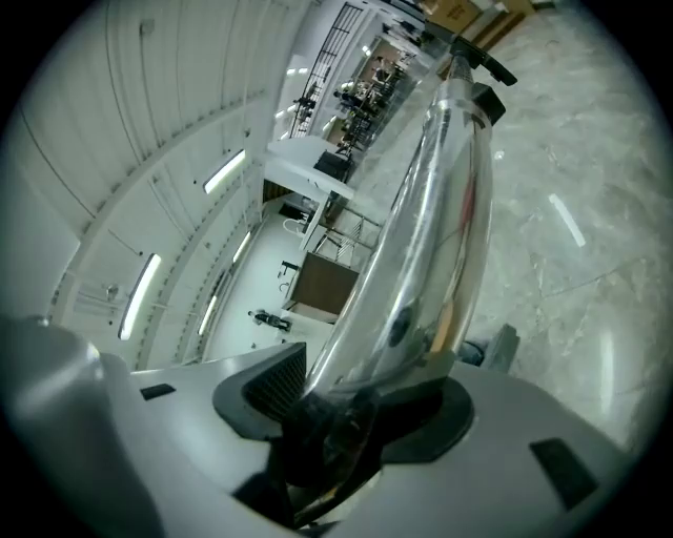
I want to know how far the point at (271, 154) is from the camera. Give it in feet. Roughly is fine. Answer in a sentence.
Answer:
Seen from the camera, the point at (271, 154) lies at a depth of 11 feet.
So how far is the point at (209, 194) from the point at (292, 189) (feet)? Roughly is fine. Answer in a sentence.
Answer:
In the real scene, the point at (209, 194) and the point at (292, 189) are separated by 9 feet, point to point.
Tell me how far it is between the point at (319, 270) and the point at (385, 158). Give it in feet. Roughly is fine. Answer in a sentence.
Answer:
A straight line from the point at (319, 270) to the point at (385, 158) would be 9 feet long.
